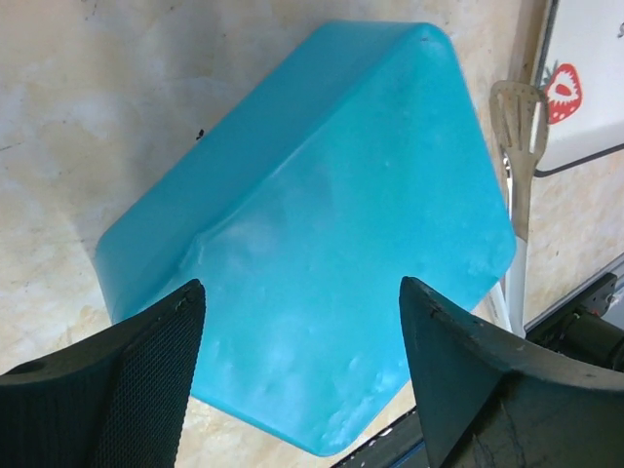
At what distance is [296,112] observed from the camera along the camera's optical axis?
170 millimetres

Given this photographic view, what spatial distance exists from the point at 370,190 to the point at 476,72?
15.9 cm

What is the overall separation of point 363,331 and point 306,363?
0.035m

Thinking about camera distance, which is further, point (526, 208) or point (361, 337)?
point (526, 208)

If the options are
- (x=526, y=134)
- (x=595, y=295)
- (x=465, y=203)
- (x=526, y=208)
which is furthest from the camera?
(x=595, y=295)

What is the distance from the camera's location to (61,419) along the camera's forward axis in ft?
0.195

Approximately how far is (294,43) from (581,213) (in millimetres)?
392

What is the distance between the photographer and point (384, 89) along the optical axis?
6.43 inches

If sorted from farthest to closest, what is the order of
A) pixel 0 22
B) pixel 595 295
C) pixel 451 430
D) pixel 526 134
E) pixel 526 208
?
pixel 595 295
pixel 526 208
pixel 526 134
pixel 0 22
pixel 451 430

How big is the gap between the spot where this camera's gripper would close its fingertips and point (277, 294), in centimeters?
3.2

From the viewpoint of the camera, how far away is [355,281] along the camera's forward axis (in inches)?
7.94

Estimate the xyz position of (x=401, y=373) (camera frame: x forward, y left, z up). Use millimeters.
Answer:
(263, -55, -87)

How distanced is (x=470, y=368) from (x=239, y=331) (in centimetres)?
10.8

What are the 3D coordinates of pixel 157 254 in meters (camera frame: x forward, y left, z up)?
(0.158, 0.059, -0.008)

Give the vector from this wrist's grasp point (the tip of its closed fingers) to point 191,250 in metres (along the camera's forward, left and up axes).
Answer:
(0.001, 0.040, 0.014)

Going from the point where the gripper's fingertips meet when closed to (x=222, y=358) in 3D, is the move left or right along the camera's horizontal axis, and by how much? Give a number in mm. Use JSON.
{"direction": "left", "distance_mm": 34}

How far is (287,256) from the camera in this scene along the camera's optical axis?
17.2 cm

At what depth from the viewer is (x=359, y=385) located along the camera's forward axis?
243mm

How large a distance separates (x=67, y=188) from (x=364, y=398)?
0.194 metres

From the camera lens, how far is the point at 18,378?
6.2cm

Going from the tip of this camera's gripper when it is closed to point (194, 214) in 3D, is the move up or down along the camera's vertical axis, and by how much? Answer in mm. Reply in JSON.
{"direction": "up", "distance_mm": 27}

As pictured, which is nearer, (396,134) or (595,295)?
(396,134)

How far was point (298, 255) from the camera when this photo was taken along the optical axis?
0.575 ft

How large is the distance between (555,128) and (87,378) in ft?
1.277

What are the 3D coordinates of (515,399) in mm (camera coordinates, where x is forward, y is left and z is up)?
(70, -34, -27)

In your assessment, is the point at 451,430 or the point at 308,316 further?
the point at 308,316

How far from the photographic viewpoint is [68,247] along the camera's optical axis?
0.616 ft
